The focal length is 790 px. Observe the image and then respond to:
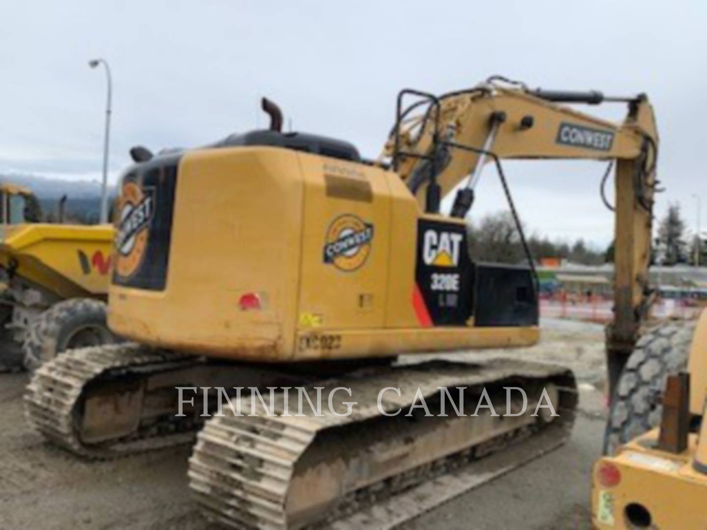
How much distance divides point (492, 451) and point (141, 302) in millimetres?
3177

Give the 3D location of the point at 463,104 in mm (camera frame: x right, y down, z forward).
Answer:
(919, -1341, 6551)

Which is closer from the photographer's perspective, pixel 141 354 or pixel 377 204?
pixel 377 204

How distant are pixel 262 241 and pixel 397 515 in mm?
1970

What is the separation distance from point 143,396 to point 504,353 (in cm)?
780

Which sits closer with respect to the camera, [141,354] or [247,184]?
[247,184]

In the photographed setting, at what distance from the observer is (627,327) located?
311 inches

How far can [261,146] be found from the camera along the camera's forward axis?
16.3 ft

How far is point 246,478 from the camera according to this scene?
425 cm

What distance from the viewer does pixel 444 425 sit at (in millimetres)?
5789

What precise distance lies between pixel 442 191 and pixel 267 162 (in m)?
1.88

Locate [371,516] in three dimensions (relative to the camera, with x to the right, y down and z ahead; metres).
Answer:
(0.12, 1.60, 5.00)

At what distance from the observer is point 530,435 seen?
7.12m

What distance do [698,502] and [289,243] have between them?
2.67m

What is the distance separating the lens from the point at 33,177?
19.1 m

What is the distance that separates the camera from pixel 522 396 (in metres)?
6.86

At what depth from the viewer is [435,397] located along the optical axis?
577cm

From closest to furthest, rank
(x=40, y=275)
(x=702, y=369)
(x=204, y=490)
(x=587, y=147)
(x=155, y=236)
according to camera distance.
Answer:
1. (x=702, y=369)
2. (x=204, y=490)
3. (x=155, y=236)
4. (x=587, y=147)
5. (x=40, y=275)

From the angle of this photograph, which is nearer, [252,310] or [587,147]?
[252,310]

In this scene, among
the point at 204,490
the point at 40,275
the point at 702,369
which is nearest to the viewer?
the point at 702,369

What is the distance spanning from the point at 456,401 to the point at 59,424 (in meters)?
2.96

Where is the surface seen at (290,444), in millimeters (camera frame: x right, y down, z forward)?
(-337, 965, 4223)

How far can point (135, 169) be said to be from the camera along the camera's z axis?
5680 mm
